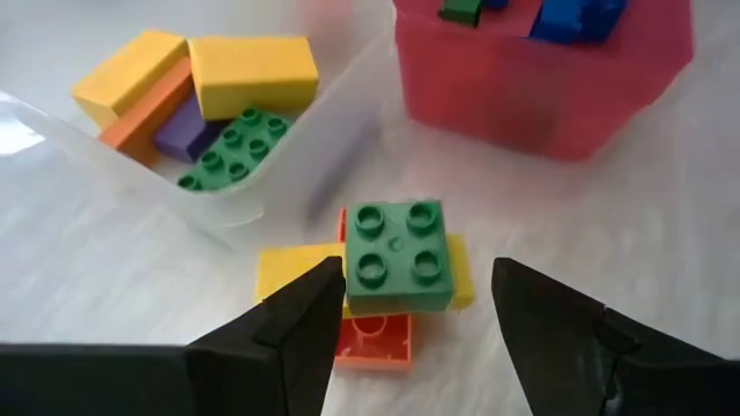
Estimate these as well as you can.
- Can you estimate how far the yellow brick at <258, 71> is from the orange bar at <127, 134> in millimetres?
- Roughly 72mm.
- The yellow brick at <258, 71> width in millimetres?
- Roughly 36mm.
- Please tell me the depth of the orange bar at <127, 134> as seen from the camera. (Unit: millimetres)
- Roughly 184mm.
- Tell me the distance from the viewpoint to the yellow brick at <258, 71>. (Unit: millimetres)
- Roughly 188mm.
